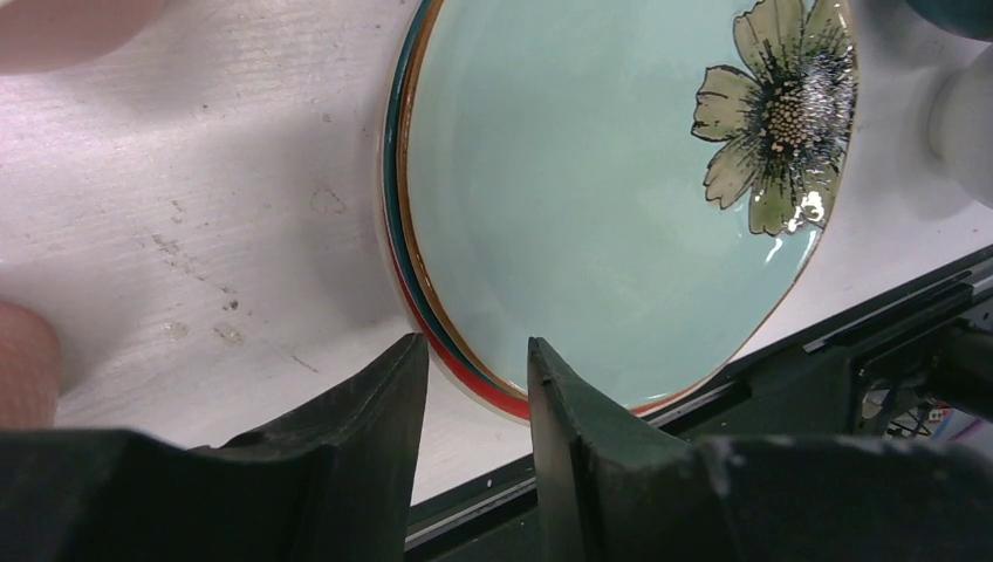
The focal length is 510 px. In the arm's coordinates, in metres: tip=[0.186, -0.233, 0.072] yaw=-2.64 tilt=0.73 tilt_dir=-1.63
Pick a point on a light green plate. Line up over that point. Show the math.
Light green plate: pixel (625, 128)
Where the gripper would land: (449, 320)
Offset right in the picture ~ 0.076 m
Offset up in the picture ~ 0.062 m
Picture right, in the arm's axes = (cos(yaw), sin(yaw)) = (cos(-2.64), sin(-2.64)) = (-0.877, -0.481)
Picture up, in the arm's axes = (-sin(yaw), cos(yaw)) = (0.481, -0.877)
Move = offset right * picture right + offset up * picture up = 0.076 * (-0.877, -0.481) + 0.062 * (0.481, -0.877) = (-0.037, -0.091) m
Target = tip + move = (0.186, -0.233) + (-0.037, -0.091) = (0.149, -0.324) m
Distance to move = sqrt((-0.037)**2 + (-0.091)**2) = 0.098 m
Lined up already (within 0.02 m)? 0.098 >= 0.02, so no
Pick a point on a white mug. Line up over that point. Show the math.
White mug: pixel (56, 32)
Where the gripper would land: (449, 320)
Offset right in the picture ~ -0.100 m
Offset up in the picture ~ 0.086 m
Picture right, in the arm's axes = (cos(yaw), sin(yaw)) = (cos(-2.64), sin(-2.64)) = (-0.877, -0.481)
Picture up, in the arm's axes = (-sin(yaw), cos(yaw)) = (0.481, -0.877)
Move = offset right * picture right + offset up * picture up = -0.100 * (-0.877, -0.481) + 0.086 * (0.481, -0.877) = (0.129, -0.027) m
Target = tip + move = (0.186, -0.233) + (0.129, -0.027) = (0.315, -0.260) m
Distance to move = sqrt(0.129**2 + (-0.027)**2) = 0.132 m
Lined up already (within 0.02 m)? 0.132 >= 0.02, so no
